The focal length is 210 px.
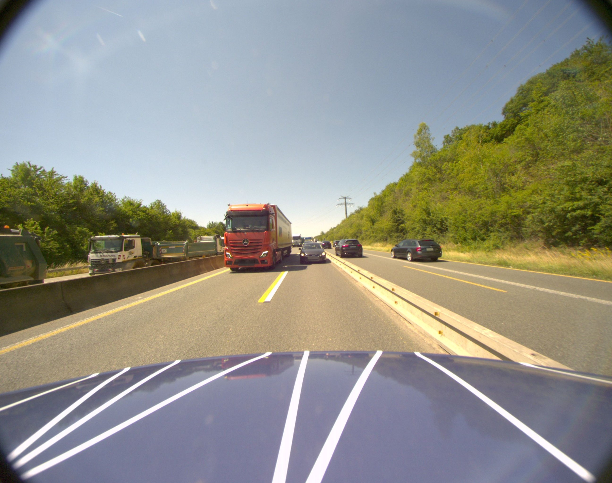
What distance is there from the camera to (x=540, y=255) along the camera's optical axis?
11516 millimetres

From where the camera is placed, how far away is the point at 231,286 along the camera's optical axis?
837 cm

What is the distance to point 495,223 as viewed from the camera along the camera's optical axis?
14889 mm

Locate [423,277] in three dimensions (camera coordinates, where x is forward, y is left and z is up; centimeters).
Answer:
(886, -478, -139)

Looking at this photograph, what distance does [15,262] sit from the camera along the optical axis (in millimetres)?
6753

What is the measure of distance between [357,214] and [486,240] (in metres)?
57.3

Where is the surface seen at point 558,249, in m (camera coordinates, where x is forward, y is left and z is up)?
(11.06, -12.91, -0.31)

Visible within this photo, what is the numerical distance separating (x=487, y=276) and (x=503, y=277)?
49cm

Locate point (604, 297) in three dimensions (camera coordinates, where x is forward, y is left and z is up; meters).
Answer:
(5.45, -7.52, -1.35)

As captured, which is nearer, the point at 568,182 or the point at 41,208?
the point at 568,182

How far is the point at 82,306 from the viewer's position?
221 inches

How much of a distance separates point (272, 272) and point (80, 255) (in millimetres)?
31218

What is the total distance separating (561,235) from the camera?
11.3 m

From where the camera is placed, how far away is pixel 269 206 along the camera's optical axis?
11706 mm

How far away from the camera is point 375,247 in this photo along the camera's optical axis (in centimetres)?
3199

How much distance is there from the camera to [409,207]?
3627cm

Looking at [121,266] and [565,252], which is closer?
[565,252]

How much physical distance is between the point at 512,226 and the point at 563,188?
317cm

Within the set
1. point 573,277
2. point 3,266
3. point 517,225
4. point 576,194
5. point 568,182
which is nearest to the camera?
point 3,266

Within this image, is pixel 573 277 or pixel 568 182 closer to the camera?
pixel 573 277

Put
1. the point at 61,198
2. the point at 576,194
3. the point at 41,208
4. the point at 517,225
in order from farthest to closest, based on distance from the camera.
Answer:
the point at 61,198 > the point at 41,208 > the point at 517,225 > the point at 576,194

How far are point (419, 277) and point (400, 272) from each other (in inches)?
54.1

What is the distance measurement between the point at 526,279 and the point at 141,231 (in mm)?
51769
